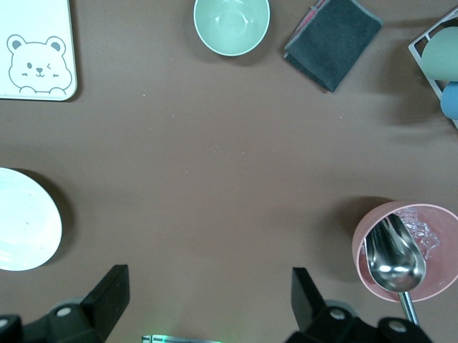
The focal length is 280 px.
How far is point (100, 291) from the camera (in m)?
0.120
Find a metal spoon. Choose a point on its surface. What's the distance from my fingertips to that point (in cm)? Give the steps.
Where the fingertips would meet: at (212, 273), depth ~ 16.4 cm
Metal spoon: at (393, 259), depth ~ 52.3 cm
Ahead = object depth - fingertip depth = 52.3 - 16.4 = 35.9 cm
Right of the fingertips ~ 32.0 cm
Down from the fingertips ~ 10.6 cm
Straight-line distance = sqrt(ahead**2 + right**2 + down**2) = sqrt(35.9**2 + 32.0**2 + 10.6**2) = 49.2 cm
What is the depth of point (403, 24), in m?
0.486
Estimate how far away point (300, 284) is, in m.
0.128
